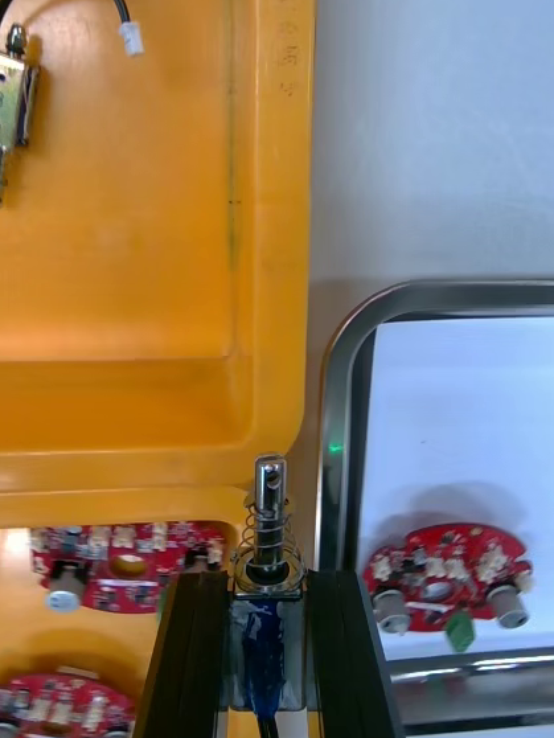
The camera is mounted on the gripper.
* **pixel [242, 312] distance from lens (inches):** 7.7
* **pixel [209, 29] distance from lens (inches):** 7.0
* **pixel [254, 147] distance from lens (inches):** 5.4
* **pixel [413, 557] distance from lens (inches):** 10.4
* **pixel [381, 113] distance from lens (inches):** 7.8
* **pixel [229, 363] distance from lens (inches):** 8.8
